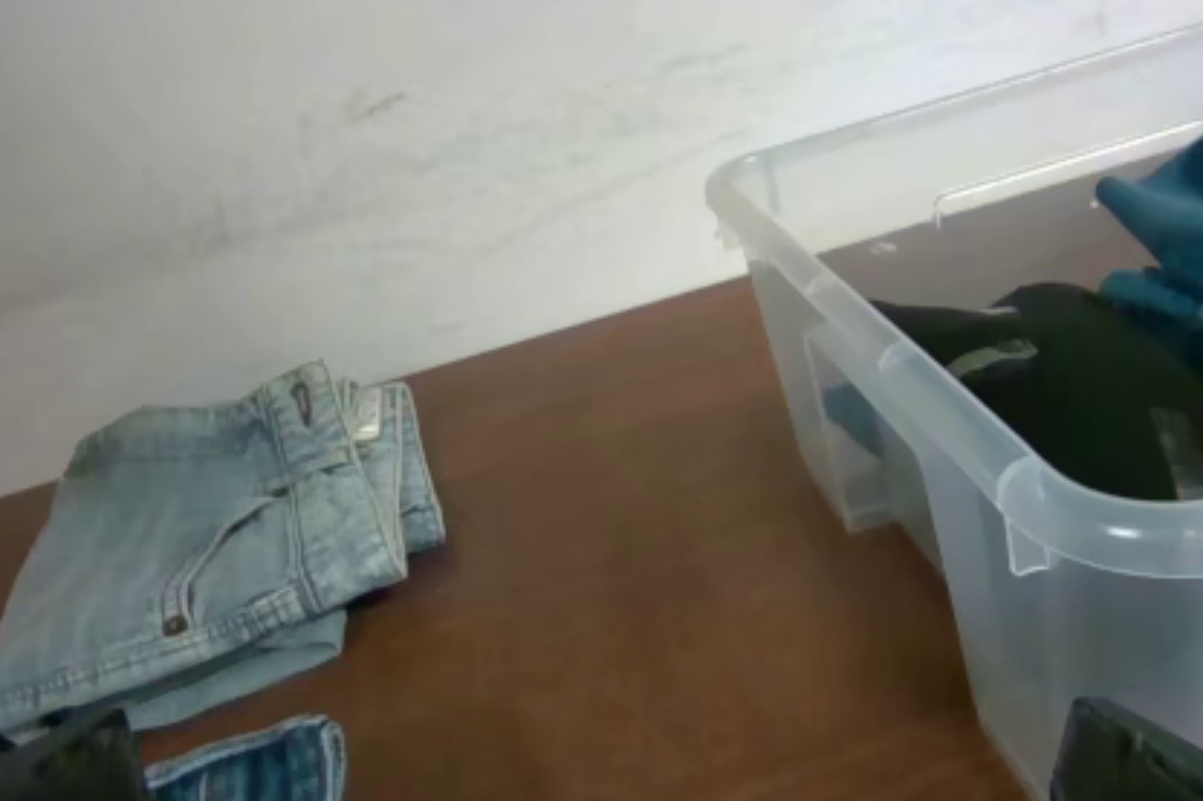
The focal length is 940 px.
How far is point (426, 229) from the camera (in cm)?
59.5
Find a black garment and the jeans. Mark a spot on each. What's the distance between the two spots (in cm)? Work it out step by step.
Black garment: at (1088, 388), depth ≈ 29.7 cm
Jeans: at (247, 510), depth ≈ 47.0 cm
Gap across the image ≈ 33.8 cm
Depth gap = 47.0 − 29.7 = 17.3 cm
Distance = √(gap across the image² + depth gap²) = √(33.8² + 17.3²) = 38.0 cm
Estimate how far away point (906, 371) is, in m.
0.221
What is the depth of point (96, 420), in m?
0.623
